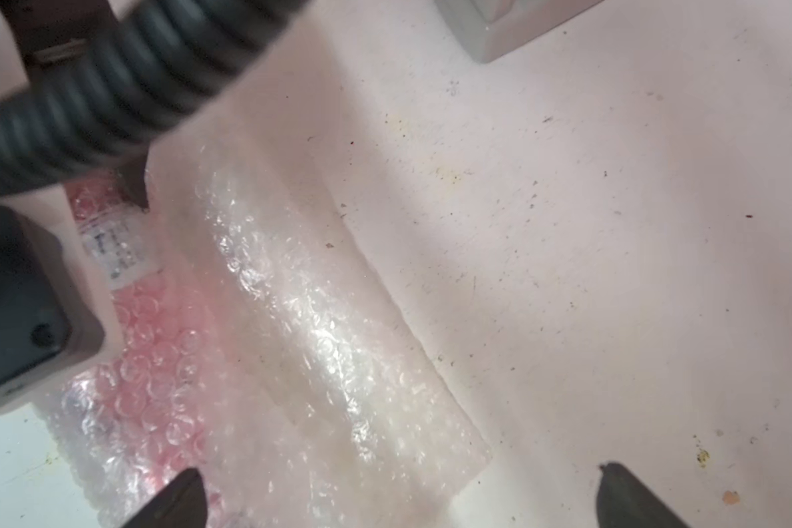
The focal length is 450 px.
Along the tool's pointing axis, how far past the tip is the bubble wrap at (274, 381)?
10 cm.
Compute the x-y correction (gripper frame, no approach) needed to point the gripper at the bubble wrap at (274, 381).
Left 7 cm, down 7 cm.
